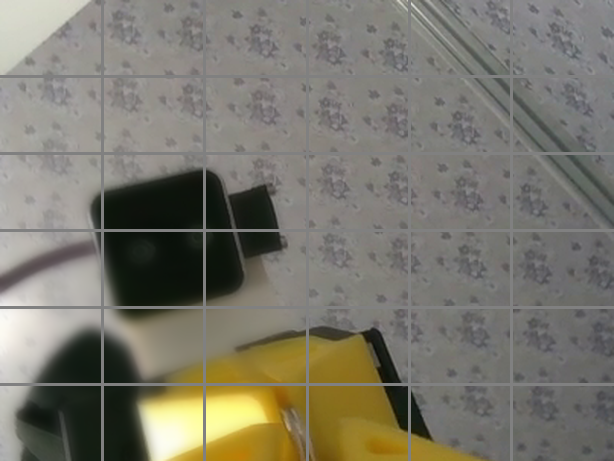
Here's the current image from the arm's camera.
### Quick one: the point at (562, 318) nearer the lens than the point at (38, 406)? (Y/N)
N

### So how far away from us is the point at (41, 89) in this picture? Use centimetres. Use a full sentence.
The z-distance from the camera to the point at (41, 89) is 73.8 centimetres.

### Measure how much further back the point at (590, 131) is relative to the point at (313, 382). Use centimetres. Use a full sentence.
The depth gap between the point at (313, 382) and the farther point at (590, 131) is 60.1 centimetres.

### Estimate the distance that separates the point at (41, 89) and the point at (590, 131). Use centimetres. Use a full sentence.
The distance separating the point at (41, 89) and the point at (590, 131) is roughly 67.5 centimetres.

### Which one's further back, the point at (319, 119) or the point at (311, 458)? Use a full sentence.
Of the two, the point at (319, 119) and the point at (311, 458), the farther is the point at (319, 119).

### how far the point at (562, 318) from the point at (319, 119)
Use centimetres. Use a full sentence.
The actual distance between the point at (562, 318) and the point at (319, 119) is close to 40.7 centimetres.

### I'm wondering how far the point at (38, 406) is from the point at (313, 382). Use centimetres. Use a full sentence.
The actual distance between the point at (313, 382) and the point at (38, 406) is close to 17.2 centimetres.

